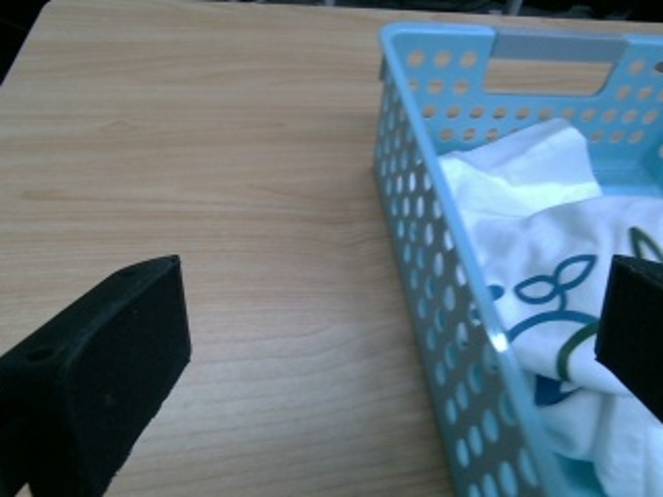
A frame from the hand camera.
closer to camera: the spot at (224, 311) or the shirt @ (572, 249)?

the shirt @ (572, 249)

which one closer to camera, the spot at (121, 206) or the basket wall @ (427, 257)?

the basket wall @ (427, 257)

How much more depth does the spot at (206, 286) have than the spot at (444, 411)?

45 mm

Which is closest to the camera between the spot at (618, 141) and the spot at (429, 348)?

the spot at (429, 348)

I need to know if the spot at (628, 79) is closer than 600 mm to the camera.

yes

What's the as-the-crow-flies distance from the basket wall @ (427, 257) to the shirt @ (572, 249)?

55 mm

